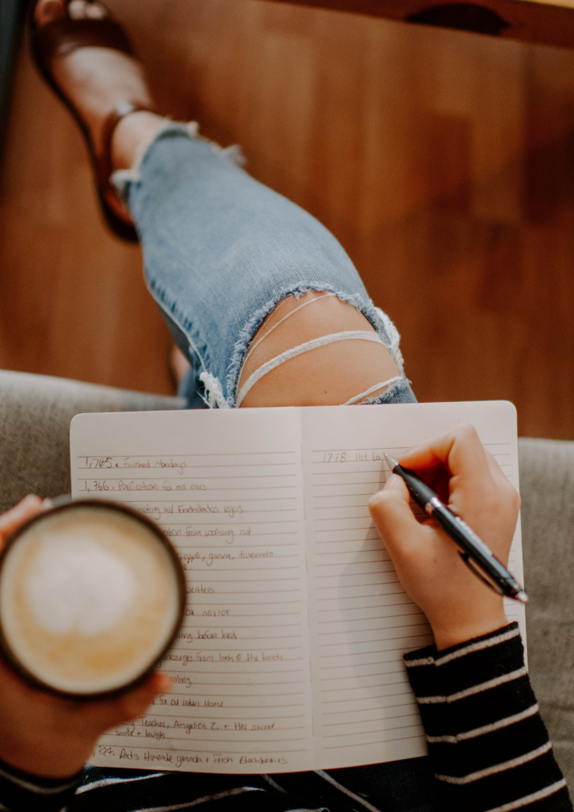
What's the camera depth reading for the journal page seen at 370,576? Use a full sentence.
The depth of the journal page seen at 370,576 is 37.1 cm.
Find out if the ripped blue jeans seen at 231,259 is farther than 62 cm from the camera
Yes or no?
No
Distance of the spot at pixel 485,23 from the lens? Use a full sentence.
From where the picture was taken, the spot at pixel 485,23 is about 52.2 cm away.
Tell me which of the spot at pixel 200,310 and the black pen seen at 461,535 is more distant from the lens. Use a full sentence.
Out of the spot at pixel 200,310 and the black pen seen at 461,535, the one further from the camera is the spot at pixel 200,310.
